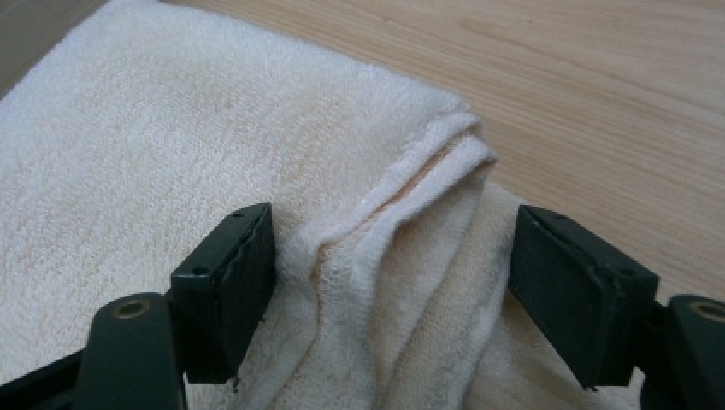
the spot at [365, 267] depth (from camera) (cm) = 7.7
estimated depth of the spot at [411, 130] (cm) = 9.0
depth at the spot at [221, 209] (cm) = 8.8
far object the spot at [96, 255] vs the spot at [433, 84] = spot at [433, 84]
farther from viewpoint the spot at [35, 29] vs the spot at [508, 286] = spot at [35, 29]
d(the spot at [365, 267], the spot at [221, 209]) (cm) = 3.8
